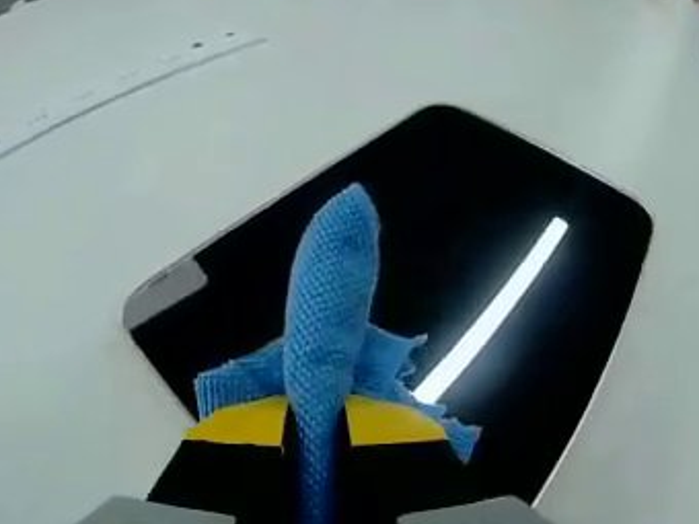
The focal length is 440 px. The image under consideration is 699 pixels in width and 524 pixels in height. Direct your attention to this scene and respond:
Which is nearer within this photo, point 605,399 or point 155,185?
point 605,399

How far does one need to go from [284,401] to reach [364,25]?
14.64 inches

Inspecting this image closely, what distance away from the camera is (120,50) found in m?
0.34

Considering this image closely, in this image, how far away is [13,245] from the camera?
0.18m

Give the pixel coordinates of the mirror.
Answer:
[527, 220]

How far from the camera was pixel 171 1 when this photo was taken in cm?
44.2

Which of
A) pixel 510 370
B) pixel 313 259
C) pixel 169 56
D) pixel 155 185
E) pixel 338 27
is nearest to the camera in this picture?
pixel 313 259

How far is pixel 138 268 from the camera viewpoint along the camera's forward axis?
0.571 ft

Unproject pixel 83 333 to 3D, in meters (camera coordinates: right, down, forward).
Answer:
(-0.106, 0.032, 0.150)

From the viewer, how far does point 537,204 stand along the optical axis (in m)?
0.20

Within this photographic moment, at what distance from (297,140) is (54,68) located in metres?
0.29

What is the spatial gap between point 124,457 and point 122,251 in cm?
9.6

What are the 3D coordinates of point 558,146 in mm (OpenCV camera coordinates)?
(135, -69, 248)

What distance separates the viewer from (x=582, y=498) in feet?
0.39

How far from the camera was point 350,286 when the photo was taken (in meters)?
0.12

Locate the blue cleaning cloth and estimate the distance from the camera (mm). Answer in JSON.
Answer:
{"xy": [332, 323], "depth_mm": 115}

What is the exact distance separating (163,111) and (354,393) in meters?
0.23

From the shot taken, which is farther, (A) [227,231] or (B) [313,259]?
(A) [227,231]

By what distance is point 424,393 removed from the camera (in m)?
0.14
